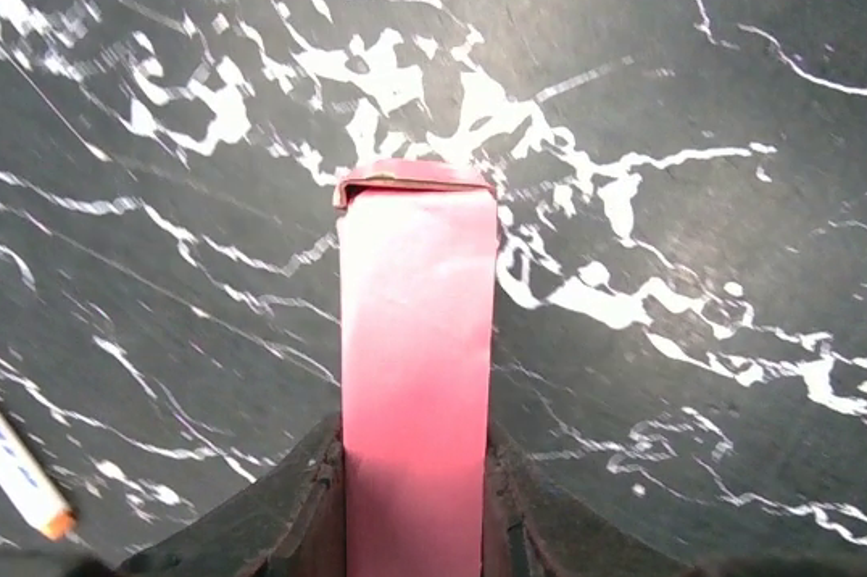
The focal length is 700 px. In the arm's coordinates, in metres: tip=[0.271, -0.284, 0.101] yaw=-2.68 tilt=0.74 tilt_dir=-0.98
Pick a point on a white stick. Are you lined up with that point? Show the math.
White stick: at (7, 458)
Going straight down, the gripper lands at: (413, 426)
Gap right in the picture: about -0.156 m
Gap up in the picture: about -0.037 m
Picture right, in the arm's axes = (cos(yaw), sin(yaw)) = (cos(-2.68), sin(-2.68)) = (-0.895, -0.445)
Picture up, in the arm's axes = (-sin(yaw), cos(yaw)) = (0.445, -0.895)
Move = gap right * picture right + gap up * picture up = -0.156 * (-0.895, -0.445) + (-0.037) * (0.445, -0.895) = (0.123, 0.103) m
Goal = tip + move = (0.271, -0.284) + (0.123, 0.103) = (0.394, -0.181) m
Length of the move = sqrt(0.123^2 + 0.103^2) = 0.160 m
Lined up (within 0.02 m)? 0.160 >= 0.02, so no
